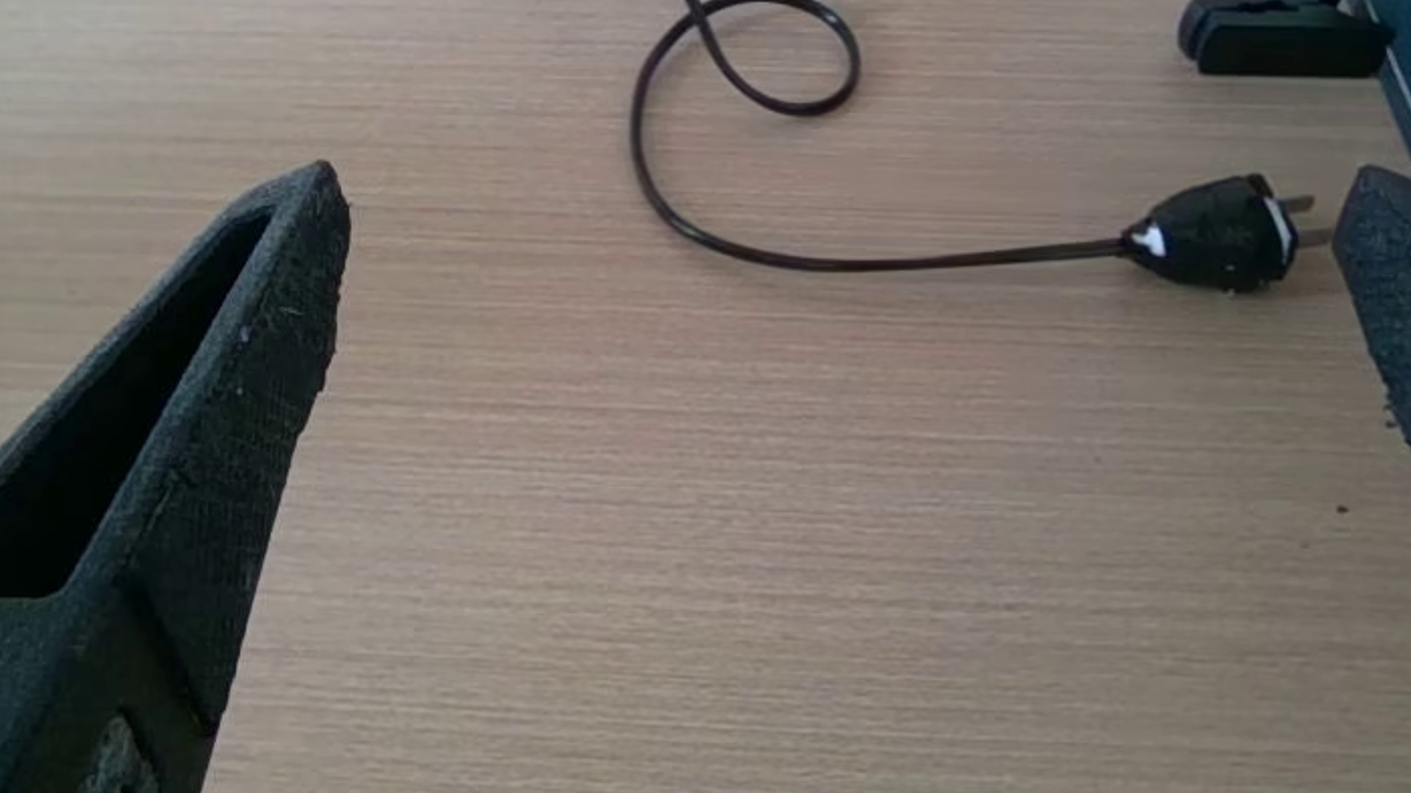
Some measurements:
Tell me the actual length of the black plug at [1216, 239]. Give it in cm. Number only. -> 4.4
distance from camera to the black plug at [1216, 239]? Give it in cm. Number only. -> 34.5
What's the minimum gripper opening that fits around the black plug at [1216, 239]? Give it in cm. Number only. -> 3.0
